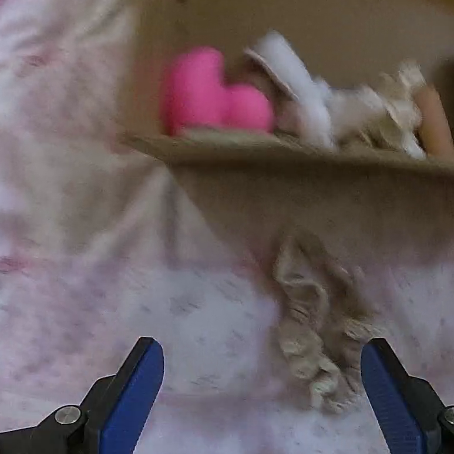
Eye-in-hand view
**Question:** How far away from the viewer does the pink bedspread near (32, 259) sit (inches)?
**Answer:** I'd say 5.8 inches.

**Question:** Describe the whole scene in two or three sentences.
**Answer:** A gripper with two blue-padded fingers is above a pale fabric with a faded pink pattern. A crumpled, frilly beige item lies on the fabric. Beyond it is an open cardboard box holding a bright pink object and some white, cream and tan items.

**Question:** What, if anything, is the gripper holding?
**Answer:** The gripper isn't holding anything; its fingers are open.

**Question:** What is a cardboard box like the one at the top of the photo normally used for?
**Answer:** It is normally used for storing or carrying things.

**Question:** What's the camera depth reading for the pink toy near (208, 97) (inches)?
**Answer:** Estimated at 5.4 inches.

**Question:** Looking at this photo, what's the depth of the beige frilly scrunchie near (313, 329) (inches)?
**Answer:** About 6.2 inches.

